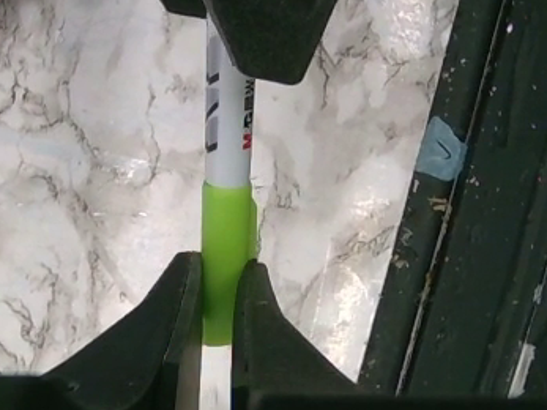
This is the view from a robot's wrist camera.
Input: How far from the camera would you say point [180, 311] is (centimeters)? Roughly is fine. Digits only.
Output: 11
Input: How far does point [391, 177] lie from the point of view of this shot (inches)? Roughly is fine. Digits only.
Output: 14
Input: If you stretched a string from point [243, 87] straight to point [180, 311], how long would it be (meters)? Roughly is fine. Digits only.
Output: 0.05
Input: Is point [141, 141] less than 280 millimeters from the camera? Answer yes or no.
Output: No.
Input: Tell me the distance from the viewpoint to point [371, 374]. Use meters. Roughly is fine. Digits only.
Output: 0.38
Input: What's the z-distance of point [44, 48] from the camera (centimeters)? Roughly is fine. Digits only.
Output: 34
